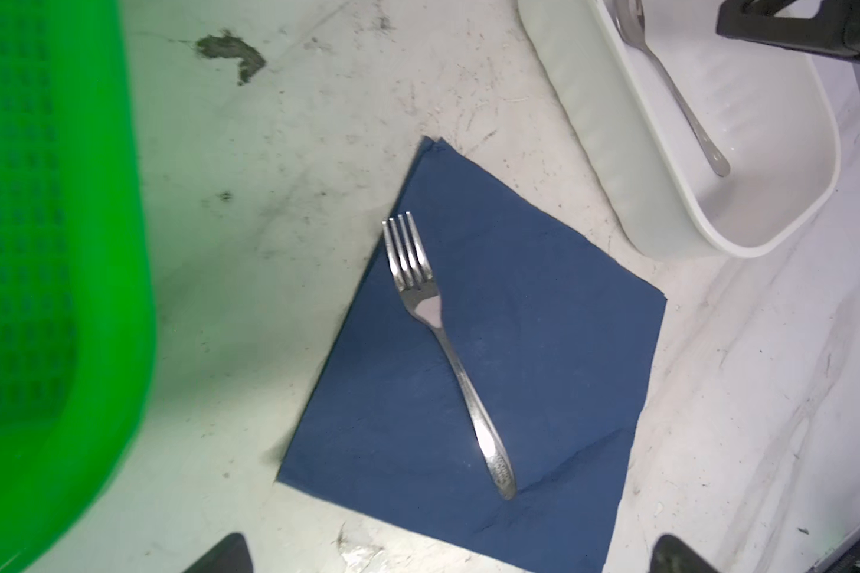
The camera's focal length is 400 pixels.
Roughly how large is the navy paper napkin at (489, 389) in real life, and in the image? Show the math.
True span ≈ 19.8 cm
Edges: (435, 538), (552, 218)
Apparent span = √((552 - 435)² + (538 - 218)²) = 341 px
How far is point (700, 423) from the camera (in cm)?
29.9
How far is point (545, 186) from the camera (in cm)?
27.1
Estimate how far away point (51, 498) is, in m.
0.10
